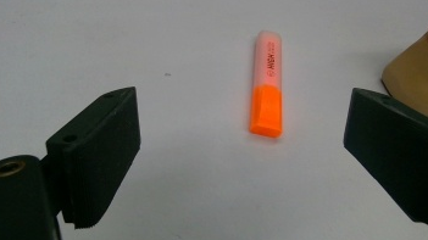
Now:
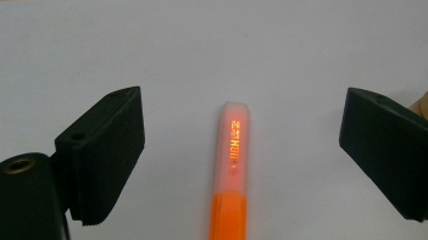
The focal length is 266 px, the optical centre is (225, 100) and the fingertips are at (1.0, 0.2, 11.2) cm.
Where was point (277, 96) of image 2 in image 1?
[302, 37]
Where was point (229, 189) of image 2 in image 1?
[268, 84]
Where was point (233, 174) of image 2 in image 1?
[271, 75]
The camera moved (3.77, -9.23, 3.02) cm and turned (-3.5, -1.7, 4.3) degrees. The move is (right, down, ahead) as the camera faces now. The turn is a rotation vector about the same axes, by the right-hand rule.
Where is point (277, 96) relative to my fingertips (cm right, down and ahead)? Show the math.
Same point in image 1: (302, 37)
Lens distortion: small
Without the rotation = (302, 37) rotated by (3.5, 1.7, -4.3) degrees = (306, 13)
Shift in y = 13 - 96 = -83 px
Pixels from centre = 13 - 100 = -87 px
Depth = (focal length · move down - pixels from centre · move ahead) / shift = (266 · (-9.23) - (-87) · 3.02) / (-83) = (-2455.18 - (-262.74)) / (-83) = -2192.44 / (-83) = 26.4 cm
Right of the camera = (x - centre x) · depth / focal length = (277 - 225) · 26.4 / 266 = 5.2 cm
Down from the camera = (y - centre y) · depth / focal length = (96 - 100) · 26.4 / 266 = -0.4 cm
Offset = (right, down, depth) - fingertips = (5.2, -0.4, 26.4) - (1.0, 0.2, 11.2) = (4.2, -0.6, 15.2) cm
Between the fingers? no
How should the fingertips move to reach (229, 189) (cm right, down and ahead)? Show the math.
Same point in image 1: (268, 84)
Lens distortion: small
Without the rotation = (268, 84) rotated by (3.5, 1.7, -4.3) degrees = (274, 64)
Shift in y = 64 - 189 = -125 px
Pixels from centre = 64 - 100 = -36 px
Depth = (focal length · move down - pixels from centre · move ahead) / shift = (266 · (-9.23) - (-36) · 3.02) / (-125) = (-2455.18 - (-108.72)) / (-125) = -2346.46 / (-125) = 18.8 cm
Right of the camera = (x - centre x) · depth / focal length = (229 - 225) · 18.8 / 266 = 0.3 cm
Down from the camera = (y - centre y) · depth / focal length = (189 - 100) · 18.8 / 266 = 6.3 cm
Offset = (right, down, depth) - fingertips = (0.3, 6.3, 18.8) - (1.0, 0.2, 11.2) = (-0.7, 6.1, 7.6) cm
Between the fingers? no
